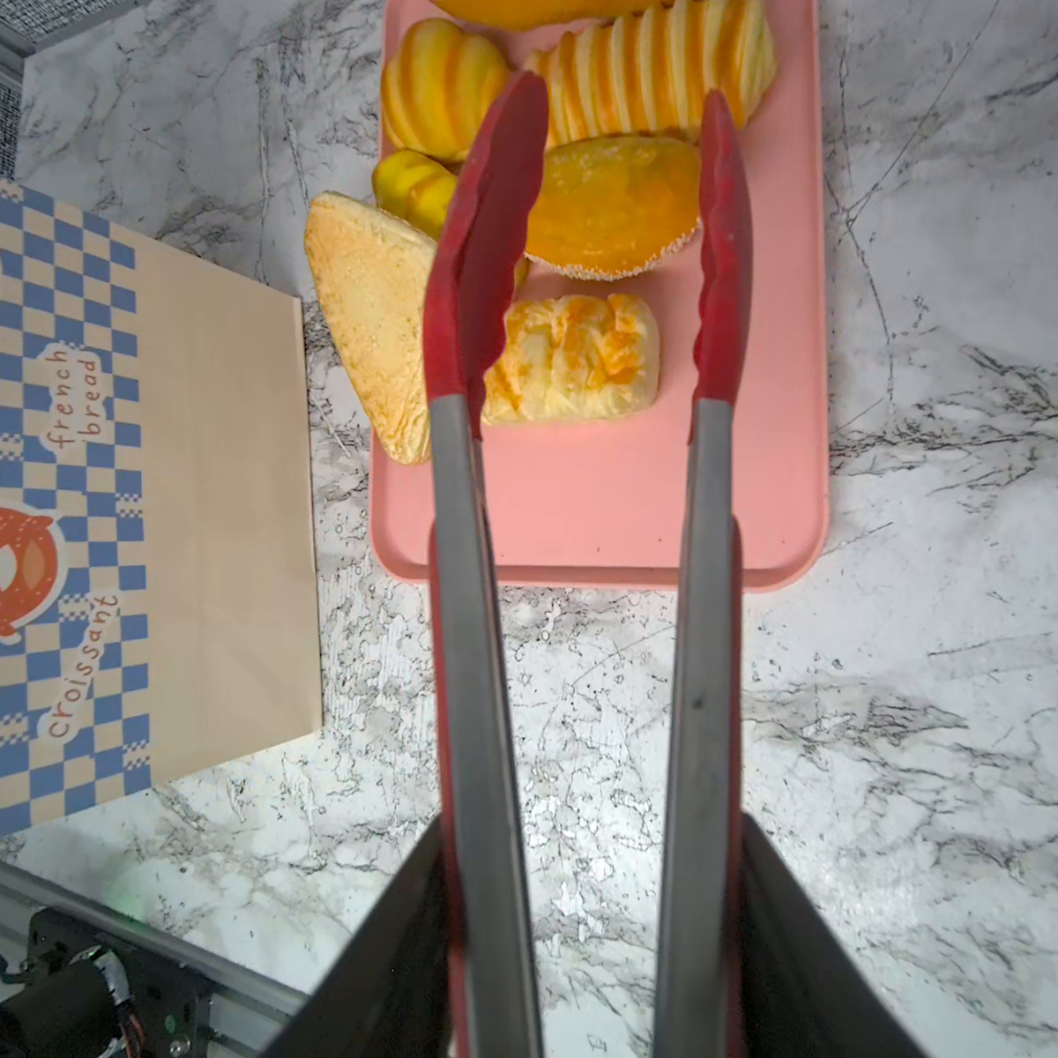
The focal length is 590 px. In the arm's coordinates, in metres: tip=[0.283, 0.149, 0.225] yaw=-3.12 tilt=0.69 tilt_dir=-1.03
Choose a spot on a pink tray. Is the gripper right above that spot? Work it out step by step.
Pink tray: at (582, 487)
Spot straight below the gripper: (588, 847)
Error right in the picture ~ -0.088 m
Error up in the picture ~ 0.090 m
Picture right, in the arm's axes = (cos(yaw), sin(yaw)) = (cos(-3.12), sin(-3.12)) = (-1.000, -0.022)
Picture up, in the arm's axes = (-sin(yaw), cos(yaw)) = (0.022, -1.000)
Move = error right * picture right + error up * picture up = -0.088 * (-1.000, -0.022) + 0.090 * (0.022, -1.000) = (0.090, -0.088) m
Target = tip + move = (0.283, 0.149) + (0.090, -0.088) = (0.373, 0.061) m
Distance to move = sqrt(0.090**2 + (-0.088)**2) = 0.126 m
Lined up (within 0.02 m)? 0.126 >= 0.02, so no
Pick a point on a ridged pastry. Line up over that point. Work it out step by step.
Ridged pastry: at (635, 71)
Spot straight below the gripper: (588, 847)
Error right in the picture ~ -0.041 m (as if seen from straight overhead; perspective puts the point's pixel right of the landing spot)
Error up in the picture ~ 0.274 m
Picture right, in the arm's axes = (cos(yaw), sin(yaw)) = (cos(-3.12), sin(-3.12)) = (-1.000, -0.022)
Picture up, in the arm's axes = (-sin(yaw), cos(yaw)) = (0.022, -1.000)
Move = error right * picture right + error up * picture up = -0.041 * (-1.000, -0.022) + 0.274 * (0.022, -1.000) = (0.047, -0.273) m
Target = tip + move = (0.283, 0.149) + (0.047, -0.273) = (0.330, -0.124) m
Distance to move = sqrt(0.047**2 + (-0.273)**2) = 0.277 m
Lined up already (within 0.02 m)? 0.277 >= 0.02, so no
